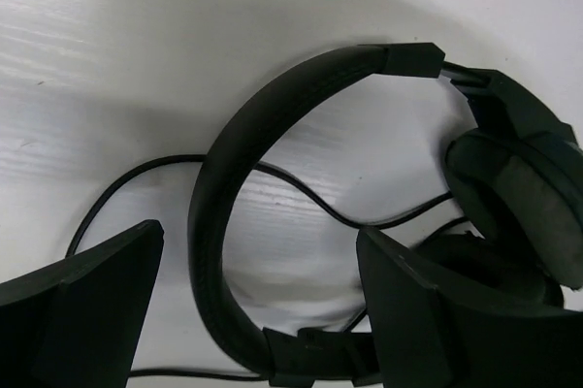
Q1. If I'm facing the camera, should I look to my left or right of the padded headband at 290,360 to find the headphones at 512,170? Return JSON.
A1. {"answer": "left"}

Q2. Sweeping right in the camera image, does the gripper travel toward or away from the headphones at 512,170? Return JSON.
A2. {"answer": "toward"}

